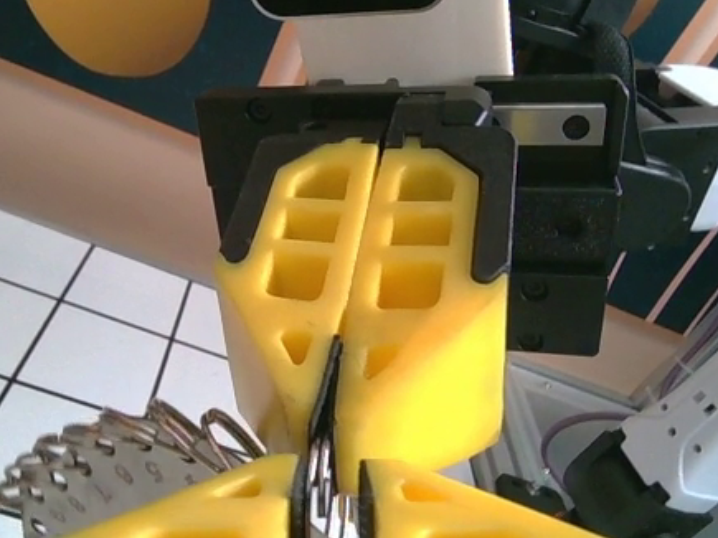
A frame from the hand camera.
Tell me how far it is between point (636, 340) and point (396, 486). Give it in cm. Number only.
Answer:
82.1
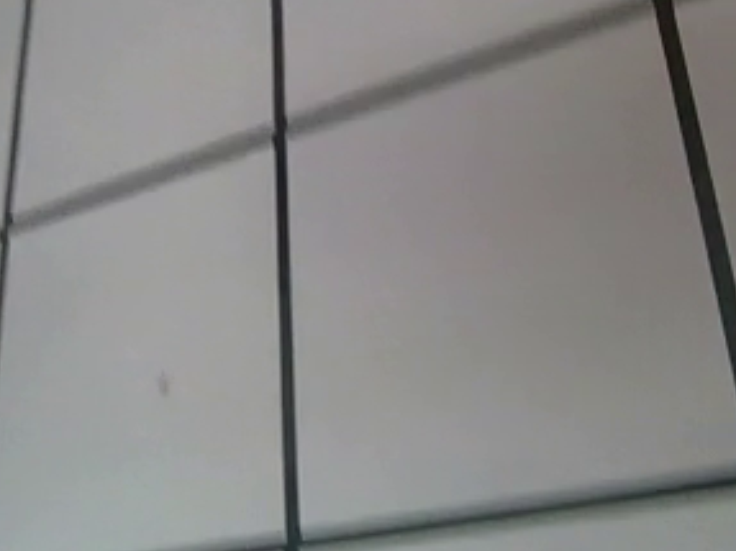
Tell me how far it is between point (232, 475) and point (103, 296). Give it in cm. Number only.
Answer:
6.8
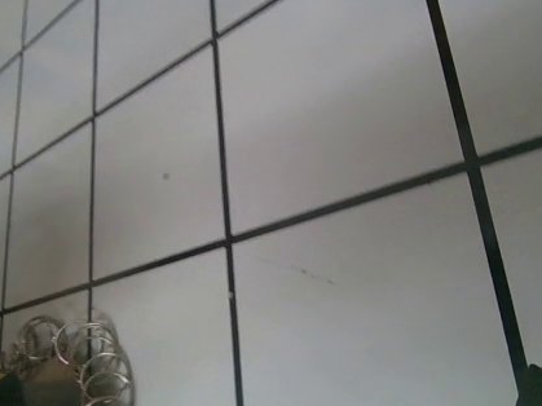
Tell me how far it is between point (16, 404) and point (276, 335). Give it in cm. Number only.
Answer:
10.8
